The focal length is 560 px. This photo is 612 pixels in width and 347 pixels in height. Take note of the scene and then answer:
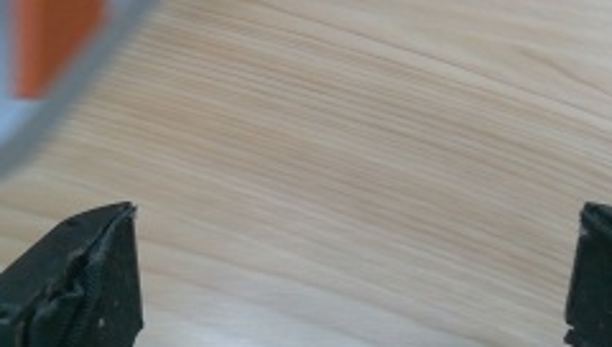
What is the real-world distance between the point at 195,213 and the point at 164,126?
1.28 inches

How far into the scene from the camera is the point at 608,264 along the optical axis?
0.08 metres

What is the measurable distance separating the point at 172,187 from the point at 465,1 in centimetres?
11.8

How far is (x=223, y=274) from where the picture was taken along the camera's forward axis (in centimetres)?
13.6

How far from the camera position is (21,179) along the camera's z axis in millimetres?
155

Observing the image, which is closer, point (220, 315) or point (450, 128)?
point (220, 315)

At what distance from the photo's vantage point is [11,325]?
60 mm

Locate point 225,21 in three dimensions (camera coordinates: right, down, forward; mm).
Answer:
(-27, -51, 190)

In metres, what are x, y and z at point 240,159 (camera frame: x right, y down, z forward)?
(-0.018, -0.004, 0.156)

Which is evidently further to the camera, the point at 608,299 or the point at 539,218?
the point at 539,218

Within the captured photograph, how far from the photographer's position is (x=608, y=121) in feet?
0.52

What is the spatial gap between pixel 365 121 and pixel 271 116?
0.03m

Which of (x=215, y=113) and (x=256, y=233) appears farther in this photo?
(x=215, y=113)

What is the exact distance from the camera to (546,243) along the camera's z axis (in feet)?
0.45

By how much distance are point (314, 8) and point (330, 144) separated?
0.06 m

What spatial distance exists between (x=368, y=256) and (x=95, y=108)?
0.311 ft

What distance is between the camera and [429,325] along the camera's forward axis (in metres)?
0.13

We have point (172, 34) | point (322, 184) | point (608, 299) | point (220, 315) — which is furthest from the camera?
point (172, 34)

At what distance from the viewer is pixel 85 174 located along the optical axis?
155 mm

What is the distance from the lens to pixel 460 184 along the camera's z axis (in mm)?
149

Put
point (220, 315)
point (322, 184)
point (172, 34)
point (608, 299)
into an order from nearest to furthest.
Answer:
1. point (608, 299)
2. point (220, 315)
3. point (322, 184)
4. point (172, 34)

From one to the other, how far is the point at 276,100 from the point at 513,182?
0.235ft

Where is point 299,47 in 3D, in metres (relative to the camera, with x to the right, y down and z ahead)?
(-0.002, -0.041, 0.182)
